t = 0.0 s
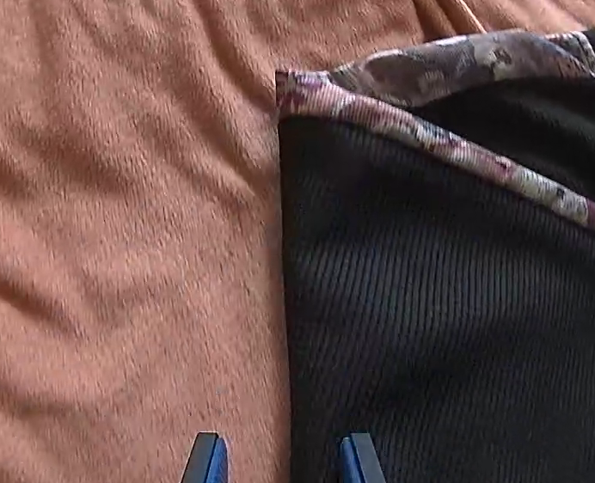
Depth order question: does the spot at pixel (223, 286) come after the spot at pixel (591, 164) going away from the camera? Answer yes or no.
No.
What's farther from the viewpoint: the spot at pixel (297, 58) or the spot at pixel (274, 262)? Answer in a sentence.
The spot at pixel (297, 58) lies farther out.
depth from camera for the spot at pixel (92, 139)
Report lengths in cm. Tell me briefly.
Roughly 15.9 cm.
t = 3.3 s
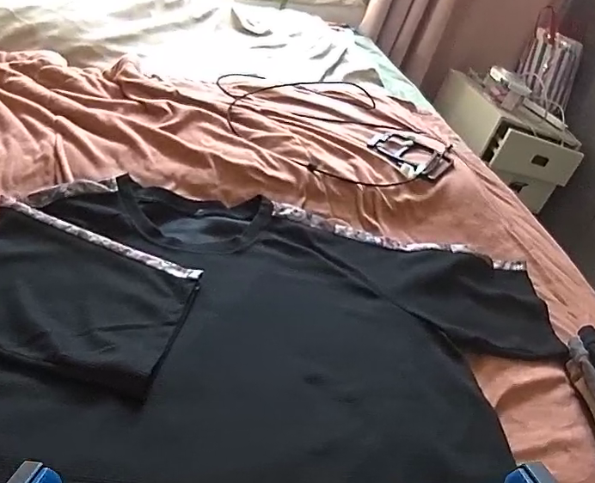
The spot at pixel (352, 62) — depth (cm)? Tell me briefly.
Around 125.5 cm.
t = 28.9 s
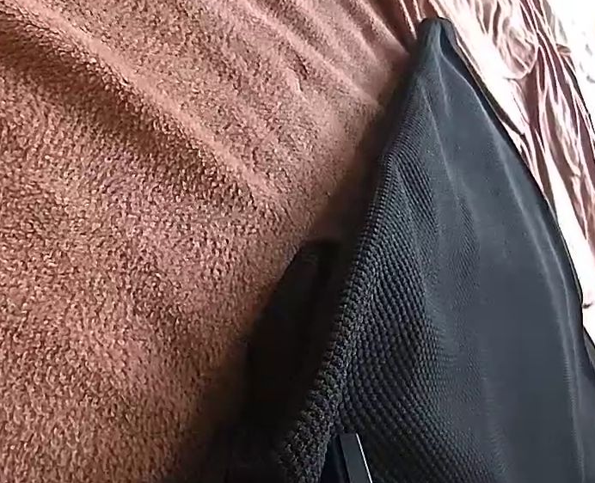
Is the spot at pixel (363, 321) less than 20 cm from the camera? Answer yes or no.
Yes.
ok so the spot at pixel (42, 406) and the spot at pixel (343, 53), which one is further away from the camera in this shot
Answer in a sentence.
The spot at pixel (343, 53) is more distant.
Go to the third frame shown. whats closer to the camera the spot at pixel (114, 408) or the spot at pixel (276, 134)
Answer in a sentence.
That would be the spot at pixel (114, 408).
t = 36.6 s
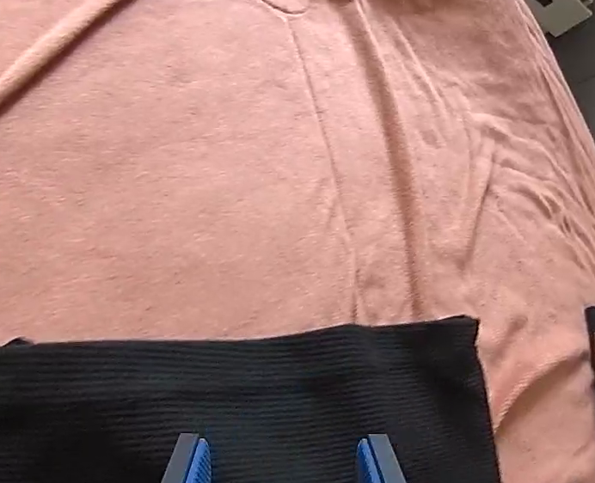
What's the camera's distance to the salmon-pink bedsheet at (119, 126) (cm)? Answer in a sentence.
It's about 22.4 cm away.
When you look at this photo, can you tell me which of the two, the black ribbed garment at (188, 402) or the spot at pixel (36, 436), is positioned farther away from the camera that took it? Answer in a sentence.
The black ribbed garment at (188, 402) is the more distant one.
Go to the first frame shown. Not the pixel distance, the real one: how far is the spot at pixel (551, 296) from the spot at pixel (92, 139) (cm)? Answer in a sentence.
It comes to 15.4 cm.
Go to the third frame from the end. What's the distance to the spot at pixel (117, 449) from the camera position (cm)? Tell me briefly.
Estimated at 38.0 cm.
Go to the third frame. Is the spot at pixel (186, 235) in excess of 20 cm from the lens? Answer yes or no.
No.
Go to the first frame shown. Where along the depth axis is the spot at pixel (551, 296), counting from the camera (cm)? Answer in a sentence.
I'd estimate 15.4 cm.
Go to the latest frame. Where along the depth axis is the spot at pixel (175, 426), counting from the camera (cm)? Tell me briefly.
17.3 cm.
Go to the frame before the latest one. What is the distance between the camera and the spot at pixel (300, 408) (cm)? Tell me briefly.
Depth: 10.2 cm.
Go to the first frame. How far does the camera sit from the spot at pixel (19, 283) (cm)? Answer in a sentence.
It's roughly 13.6 cm from the lens.
